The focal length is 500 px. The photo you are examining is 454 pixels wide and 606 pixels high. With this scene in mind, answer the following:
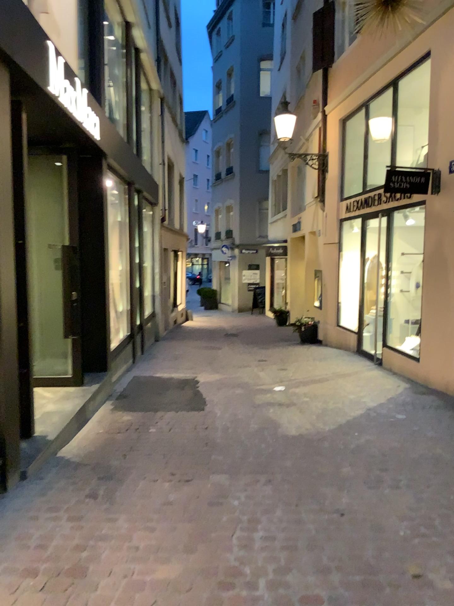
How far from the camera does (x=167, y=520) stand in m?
2.85

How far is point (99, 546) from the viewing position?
255cm

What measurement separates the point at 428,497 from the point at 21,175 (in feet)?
10.8

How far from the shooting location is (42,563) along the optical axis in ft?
7.90

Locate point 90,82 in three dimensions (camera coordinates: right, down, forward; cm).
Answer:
(-130, -203, 480)

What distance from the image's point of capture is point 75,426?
4551mm

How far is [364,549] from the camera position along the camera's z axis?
259 centimetres

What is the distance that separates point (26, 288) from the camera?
3.34 metres

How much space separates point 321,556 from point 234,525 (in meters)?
0.52

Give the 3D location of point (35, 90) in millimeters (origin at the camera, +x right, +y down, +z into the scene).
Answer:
(-1348, -1458, 3568)

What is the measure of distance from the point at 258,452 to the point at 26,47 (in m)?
3.37

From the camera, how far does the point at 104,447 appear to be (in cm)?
414

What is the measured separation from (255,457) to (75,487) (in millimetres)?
1402

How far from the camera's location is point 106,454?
13.1ft

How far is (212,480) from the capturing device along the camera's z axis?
11.4ft

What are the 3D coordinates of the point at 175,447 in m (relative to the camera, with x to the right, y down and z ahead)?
(-0.43, 1.26, 4.20)
